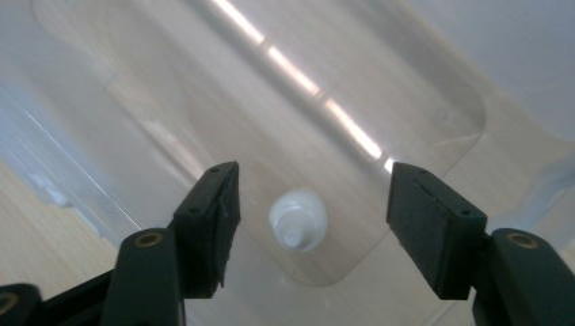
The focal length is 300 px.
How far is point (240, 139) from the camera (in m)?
0.20
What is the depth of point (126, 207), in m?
0.21
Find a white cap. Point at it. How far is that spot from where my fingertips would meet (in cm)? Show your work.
Where the fingertips would meet: at (310, 180), depth ~ 11.2 cm
White cap: at (299, 215), depth ~ 19.5 cm
Ahead = object depth - fingertip depth = 19.5 - 11.2 = 8.3 cm
Right of the fingertips ~ -0.1 cm
Down from the fingertips ~ 2.8 cm
Total distance = sqrt(ahead**2 + right**2 + down**2) = sqrt(8.3**2 + (-0.1)**2 + 2.8**2) = 8.8 cm
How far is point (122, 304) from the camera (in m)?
0.05
